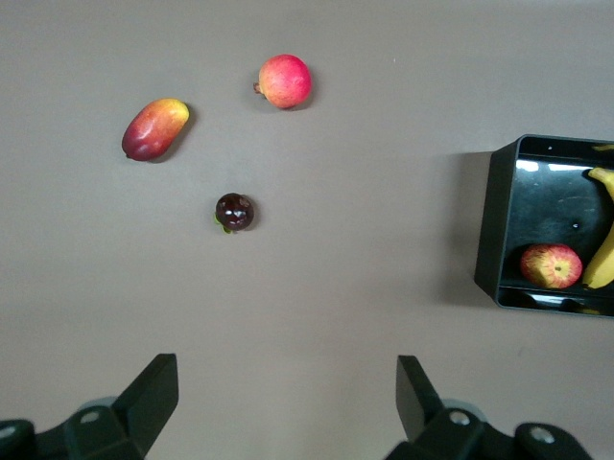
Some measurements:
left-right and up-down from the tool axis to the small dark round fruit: left 109 millimeters, up 63 millimeters
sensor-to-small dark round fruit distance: 576 millimeters
